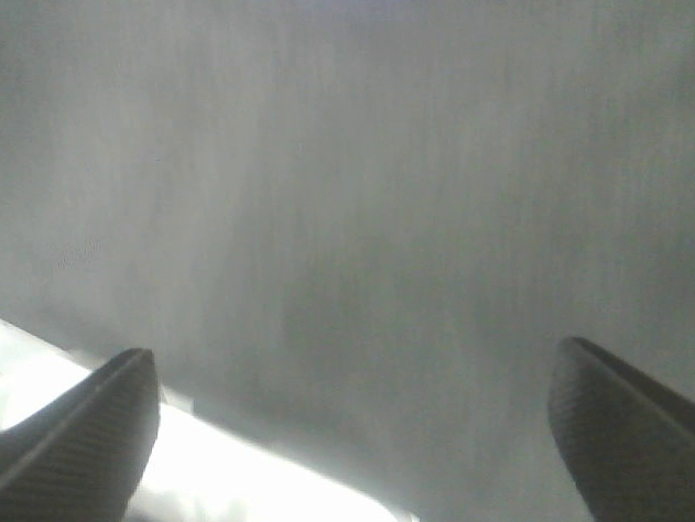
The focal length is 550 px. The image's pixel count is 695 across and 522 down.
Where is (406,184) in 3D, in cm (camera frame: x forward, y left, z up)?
(33.1, -3.6, 4.6)

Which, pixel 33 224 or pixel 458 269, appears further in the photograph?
pixel 33 224

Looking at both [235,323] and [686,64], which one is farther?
[235,323]

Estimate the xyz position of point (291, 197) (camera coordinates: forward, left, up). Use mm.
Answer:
(349, 36, 40)

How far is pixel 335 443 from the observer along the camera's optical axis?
351 millimetres

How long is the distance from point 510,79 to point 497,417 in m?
0.20

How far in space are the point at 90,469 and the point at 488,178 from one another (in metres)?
0.27

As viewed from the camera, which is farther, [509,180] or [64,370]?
[64,370]

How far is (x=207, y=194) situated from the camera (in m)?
0.36

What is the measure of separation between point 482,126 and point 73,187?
280 mm

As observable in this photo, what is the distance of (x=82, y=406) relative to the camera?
9.0 cm

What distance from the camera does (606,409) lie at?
9.8cm

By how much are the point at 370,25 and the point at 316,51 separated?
0.120ft

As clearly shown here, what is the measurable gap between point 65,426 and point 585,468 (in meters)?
0.09

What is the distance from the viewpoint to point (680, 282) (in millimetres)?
299

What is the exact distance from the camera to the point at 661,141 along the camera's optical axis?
29.7 centimetres

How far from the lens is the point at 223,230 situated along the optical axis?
0.36 metres

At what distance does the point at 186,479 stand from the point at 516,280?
0.826ft

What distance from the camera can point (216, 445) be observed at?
1.215 feet

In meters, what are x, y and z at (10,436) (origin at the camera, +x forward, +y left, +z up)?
(0.082, 0.049, -0.026)

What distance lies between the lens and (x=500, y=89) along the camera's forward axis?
31.6cm
